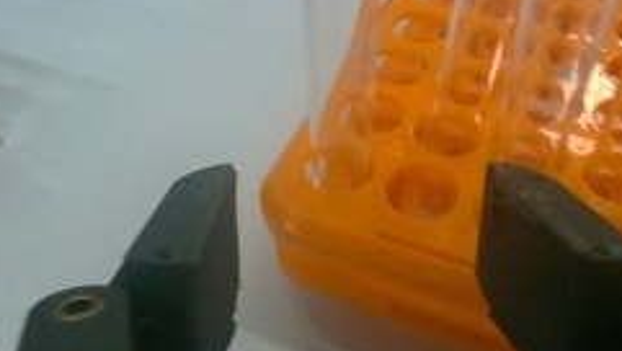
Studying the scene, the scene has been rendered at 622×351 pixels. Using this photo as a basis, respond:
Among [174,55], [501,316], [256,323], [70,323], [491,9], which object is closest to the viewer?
[70,323]

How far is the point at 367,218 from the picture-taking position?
136 mm

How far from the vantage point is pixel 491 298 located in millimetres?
95

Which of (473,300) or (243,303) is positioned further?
(243,303)

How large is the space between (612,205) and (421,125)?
5.3 centimetres

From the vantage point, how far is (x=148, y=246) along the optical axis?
0.255 ft

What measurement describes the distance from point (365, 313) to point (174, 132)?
114mm

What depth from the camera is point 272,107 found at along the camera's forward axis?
0.791 feet

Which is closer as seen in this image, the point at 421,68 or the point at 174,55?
the point at 421,68

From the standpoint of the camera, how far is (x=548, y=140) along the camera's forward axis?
0.483ft

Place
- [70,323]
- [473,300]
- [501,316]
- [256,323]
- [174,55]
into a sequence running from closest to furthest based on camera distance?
1. [70,323]
2. [501,316]
3. [473,300]
4. [256,323]
5. [174,55]

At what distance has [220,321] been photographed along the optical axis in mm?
85

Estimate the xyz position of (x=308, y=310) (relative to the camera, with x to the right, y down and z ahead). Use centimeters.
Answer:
(-0.1, 4.2, 17.3)

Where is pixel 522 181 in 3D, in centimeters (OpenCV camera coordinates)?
(3.5, 0.1, 9.3)

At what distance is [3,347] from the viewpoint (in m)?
0.172

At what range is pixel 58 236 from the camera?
20.1 centimetres

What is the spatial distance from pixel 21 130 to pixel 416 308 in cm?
18.6

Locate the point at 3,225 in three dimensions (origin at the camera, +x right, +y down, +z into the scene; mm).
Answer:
(-112, 19, 206)

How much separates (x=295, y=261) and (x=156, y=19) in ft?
0.611

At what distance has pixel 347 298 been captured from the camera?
0.517ft

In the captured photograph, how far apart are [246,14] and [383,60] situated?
5.23 inches
